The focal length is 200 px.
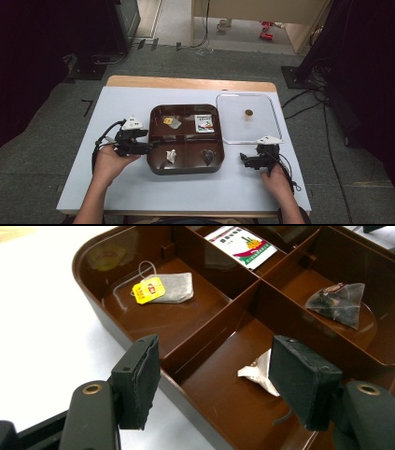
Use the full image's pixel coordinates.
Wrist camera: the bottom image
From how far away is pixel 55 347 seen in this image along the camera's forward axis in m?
0.189

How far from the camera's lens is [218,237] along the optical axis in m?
0.278

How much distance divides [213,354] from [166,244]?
14.9cm

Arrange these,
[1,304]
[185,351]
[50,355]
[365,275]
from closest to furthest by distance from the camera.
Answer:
[185,351] → [50,355] → [1,304] → [365,275]

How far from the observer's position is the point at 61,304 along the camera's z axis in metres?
0.212

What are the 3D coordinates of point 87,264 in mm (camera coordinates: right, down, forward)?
(-99, -66, 181)

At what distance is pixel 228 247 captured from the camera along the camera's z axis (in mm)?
270

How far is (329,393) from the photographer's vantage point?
0.220ft

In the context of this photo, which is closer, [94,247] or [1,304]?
[94,247]

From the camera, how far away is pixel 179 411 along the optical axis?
0.562 ft

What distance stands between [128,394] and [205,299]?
17.6 centimetres

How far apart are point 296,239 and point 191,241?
14.4 centimetres

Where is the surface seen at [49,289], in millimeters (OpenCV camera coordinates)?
(-162, -53, 219)

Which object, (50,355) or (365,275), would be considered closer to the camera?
(50,355)

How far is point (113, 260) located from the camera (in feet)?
0.679

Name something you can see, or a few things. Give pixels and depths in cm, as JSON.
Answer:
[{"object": "printed white sachet", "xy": [242, 245], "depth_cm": 27.5}, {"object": "dark pyramid tea bag", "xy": [337, 302], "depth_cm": 22.2}, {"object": "yellow tag", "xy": [163, 289], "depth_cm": 22.1}, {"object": "crumpled white packet", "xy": [258, 373], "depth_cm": 17.8}]

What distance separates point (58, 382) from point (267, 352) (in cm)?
18.4

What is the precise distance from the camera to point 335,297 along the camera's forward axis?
0.721 ft
